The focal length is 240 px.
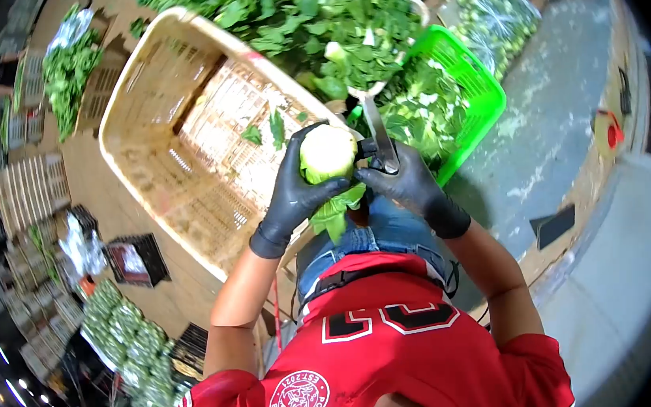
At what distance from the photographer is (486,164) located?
0.850 metres

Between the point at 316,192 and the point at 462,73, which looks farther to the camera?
the point at 462,73

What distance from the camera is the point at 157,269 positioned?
56.92 inches

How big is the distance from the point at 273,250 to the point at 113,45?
6.874ft

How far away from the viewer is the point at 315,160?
26.3cm

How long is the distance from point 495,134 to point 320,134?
3.441 ft

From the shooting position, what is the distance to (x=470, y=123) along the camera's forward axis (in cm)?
98.3

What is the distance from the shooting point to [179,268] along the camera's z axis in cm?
169.3

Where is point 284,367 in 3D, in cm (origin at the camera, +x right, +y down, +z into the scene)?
(-3.9, 16.7, 20.4)

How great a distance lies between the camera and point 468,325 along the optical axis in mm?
195

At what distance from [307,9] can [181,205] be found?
0.652 m

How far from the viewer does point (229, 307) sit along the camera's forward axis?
30.7cm

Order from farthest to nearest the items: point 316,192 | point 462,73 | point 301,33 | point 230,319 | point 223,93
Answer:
point 462,73 > point 223,93 > point 301,33 > point 230,319 > point 316,192

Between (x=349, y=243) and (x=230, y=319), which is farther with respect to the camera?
(x=349, y=243)

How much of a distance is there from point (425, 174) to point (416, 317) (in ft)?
0.516

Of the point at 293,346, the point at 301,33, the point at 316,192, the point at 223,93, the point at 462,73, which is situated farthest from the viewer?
the point at 462,73

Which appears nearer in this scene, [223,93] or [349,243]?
[349,243]

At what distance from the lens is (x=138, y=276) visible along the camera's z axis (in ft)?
4.851

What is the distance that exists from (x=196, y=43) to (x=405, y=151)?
2.461 feet

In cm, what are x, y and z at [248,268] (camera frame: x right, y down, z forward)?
(-10.2, 8.7, 30.4)

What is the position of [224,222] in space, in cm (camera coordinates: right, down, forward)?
(-31.8, 6.1, 71.9)

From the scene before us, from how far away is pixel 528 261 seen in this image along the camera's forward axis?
469mm

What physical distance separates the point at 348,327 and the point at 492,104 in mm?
1119
